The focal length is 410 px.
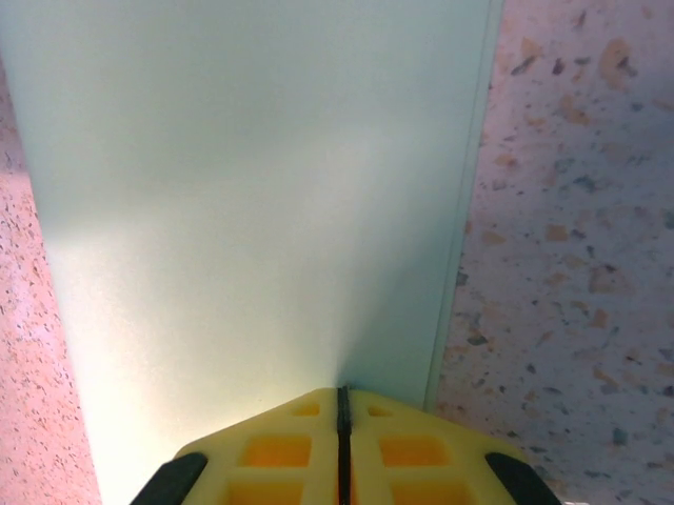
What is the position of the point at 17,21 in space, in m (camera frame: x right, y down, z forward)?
(-0.087, -0.063, 0.110)

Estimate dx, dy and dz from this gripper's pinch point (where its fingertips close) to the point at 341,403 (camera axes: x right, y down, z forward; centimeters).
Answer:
(-0.1, -0.6, -1.2)

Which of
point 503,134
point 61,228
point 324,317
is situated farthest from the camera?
point 61,228

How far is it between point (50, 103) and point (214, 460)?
0.109 m

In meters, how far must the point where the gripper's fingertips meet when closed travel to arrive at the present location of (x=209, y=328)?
0.042

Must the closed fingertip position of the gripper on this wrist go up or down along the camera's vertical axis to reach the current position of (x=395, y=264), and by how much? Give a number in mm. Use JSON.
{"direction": "up", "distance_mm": 33}

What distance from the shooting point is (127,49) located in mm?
93

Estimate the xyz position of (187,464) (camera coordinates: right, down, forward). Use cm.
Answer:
(-2.2, 3.1, 6.1)

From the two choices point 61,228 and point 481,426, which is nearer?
point 481,426

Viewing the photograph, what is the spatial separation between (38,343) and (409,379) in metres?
0.163

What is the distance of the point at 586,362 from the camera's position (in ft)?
0.214

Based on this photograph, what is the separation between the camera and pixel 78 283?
0.137 metres

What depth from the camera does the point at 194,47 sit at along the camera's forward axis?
8.2 centimetres

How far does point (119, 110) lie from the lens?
3.94 inches

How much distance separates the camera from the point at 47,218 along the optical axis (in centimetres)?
13.3

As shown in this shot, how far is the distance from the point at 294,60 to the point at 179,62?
0.095 ft

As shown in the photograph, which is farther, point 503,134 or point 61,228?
point 61,228

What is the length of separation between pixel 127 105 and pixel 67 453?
0.175 meters

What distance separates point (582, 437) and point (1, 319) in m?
0.220

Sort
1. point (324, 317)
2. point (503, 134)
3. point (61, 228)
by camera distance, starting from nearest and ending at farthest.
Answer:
point (503, 134), point (324, 317), point (61, 228)

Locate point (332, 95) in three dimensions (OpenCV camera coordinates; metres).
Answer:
(-0.001, -0.028, 0.071)

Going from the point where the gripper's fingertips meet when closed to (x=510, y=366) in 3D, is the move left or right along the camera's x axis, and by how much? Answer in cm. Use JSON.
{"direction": "right", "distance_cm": 2.9}

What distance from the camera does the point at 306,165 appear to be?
78mm

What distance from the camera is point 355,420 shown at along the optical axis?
74mm

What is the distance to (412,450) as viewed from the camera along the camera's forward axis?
72mm

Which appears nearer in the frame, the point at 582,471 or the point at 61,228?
the point at 582,471

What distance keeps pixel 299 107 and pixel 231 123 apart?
1.7 centimetres
